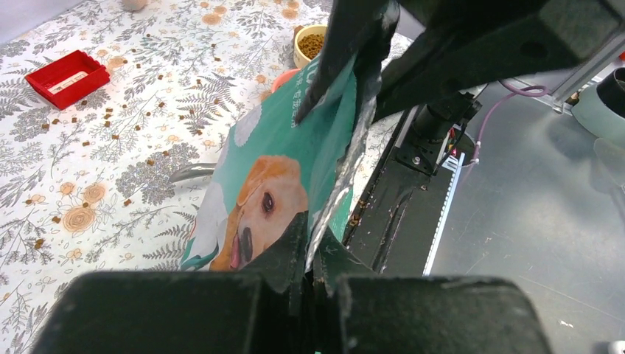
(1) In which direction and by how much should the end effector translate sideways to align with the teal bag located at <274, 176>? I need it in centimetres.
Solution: Left: 2.1 cm.
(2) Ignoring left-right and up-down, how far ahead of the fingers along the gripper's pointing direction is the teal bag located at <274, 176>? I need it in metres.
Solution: 0.042 m.
